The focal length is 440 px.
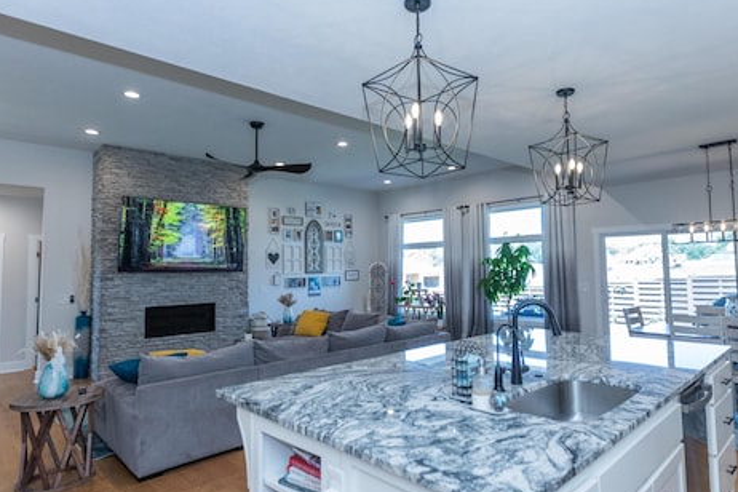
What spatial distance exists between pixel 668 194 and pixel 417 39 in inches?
208

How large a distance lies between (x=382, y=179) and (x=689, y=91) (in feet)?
17.7

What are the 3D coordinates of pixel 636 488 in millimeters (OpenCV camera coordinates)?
(904, 816, 1413)

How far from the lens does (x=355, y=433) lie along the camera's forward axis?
1.32 meters

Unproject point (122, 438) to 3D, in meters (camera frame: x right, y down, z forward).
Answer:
(-1.74, 1.37, 3.20)

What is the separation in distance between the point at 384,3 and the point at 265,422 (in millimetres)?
1919

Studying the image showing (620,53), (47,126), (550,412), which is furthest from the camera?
(47,126)

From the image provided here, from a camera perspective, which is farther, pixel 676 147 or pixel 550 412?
pixel 676 147

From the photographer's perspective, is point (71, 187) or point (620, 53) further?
point (71, 187)

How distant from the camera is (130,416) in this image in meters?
3.07

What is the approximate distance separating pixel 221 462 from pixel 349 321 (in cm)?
311

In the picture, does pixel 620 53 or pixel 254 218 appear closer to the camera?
pixel 620 53

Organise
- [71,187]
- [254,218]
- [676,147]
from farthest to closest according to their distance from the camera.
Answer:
[254,218]
[71,187]
[676,147]

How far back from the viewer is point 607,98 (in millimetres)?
3225

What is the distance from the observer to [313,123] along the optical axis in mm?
5081

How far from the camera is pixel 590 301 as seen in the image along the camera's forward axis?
20.6 feet

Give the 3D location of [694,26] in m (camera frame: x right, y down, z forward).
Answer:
(1.73, -1.16, 2.26)

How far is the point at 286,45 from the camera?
2.54 m

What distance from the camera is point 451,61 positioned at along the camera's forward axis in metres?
2.69

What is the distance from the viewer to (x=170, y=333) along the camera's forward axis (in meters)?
6.31

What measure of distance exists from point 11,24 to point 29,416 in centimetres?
259

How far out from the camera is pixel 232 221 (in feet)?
23.0

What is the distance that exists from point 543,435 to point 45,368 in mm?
3295
